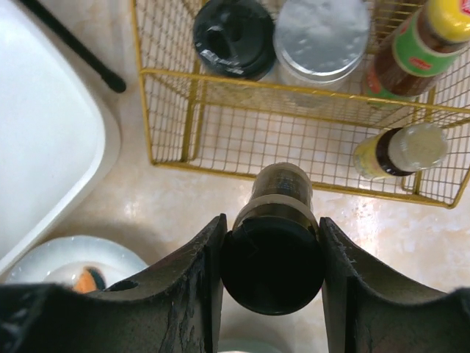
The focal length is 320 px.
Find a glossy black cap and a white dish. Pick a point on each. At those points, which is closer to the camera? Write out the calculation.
Glossy black cap: at (270, 253), depth: about 12.1 cm
White dish: at (56, 260), depth: about 36.0 cm
Compare the depths: 12.1 < 36.0
Closer to the camera: glossy black cap
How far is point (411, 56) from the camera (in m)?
0.196
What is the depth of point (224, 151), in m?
0.382
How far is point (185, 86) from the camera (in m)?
0.371
